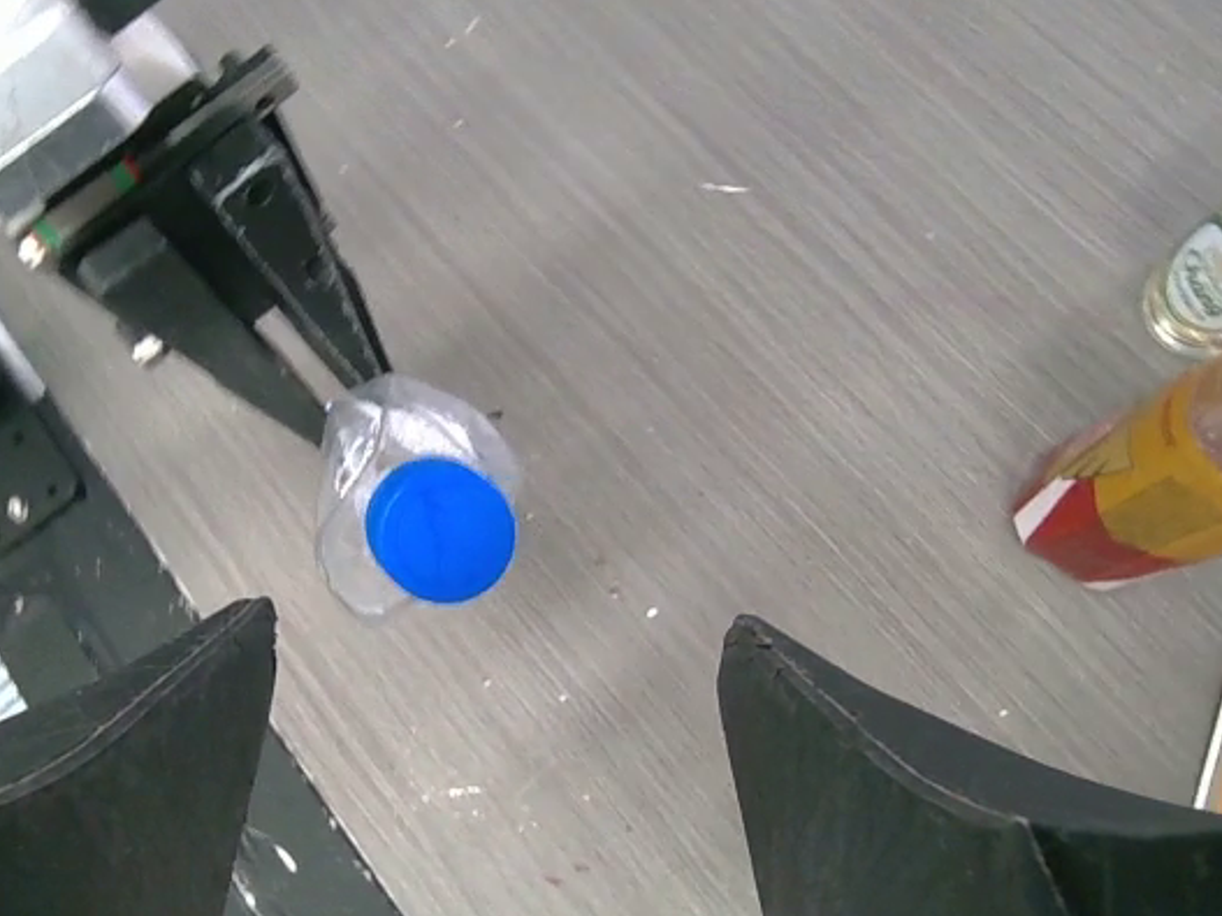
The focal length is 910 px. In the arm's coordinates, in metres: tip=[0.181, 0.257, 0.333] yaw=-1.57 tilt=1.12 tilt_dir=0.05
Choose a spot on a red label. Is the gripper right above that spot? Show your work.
Red label: at (1093, 536)
Spot straight below the gripper: (575, 703)
Offset right in the picture: about 0.228 m
Offset up in the picture: about 0.068 m
Picture right, in the arm's axes = (cos(yaw), sin(yaw)) = (cos(-1.57), sin(-1.57)) = (0.001, -1.000)
Picture up, in the arm's axes = (-sin(yaw), cos(yaw)) = (1.000, 0.001)
Move = offset right * picture right + offset up * picture up = 0.228 * (0.001, -1.000) + 0.068 * (1.000, 0.001) = (0.068, -0.228) m
New position = tip + move = (0.181, 0.257) + (0.068, -0.228) = (0.249, 0.029) m
Length of the move = sqrt(0.068^2 + (-0.228)^2) = 0.238 m
Lined up (within 0.02 m)? 0.238 >= 0.02, so no
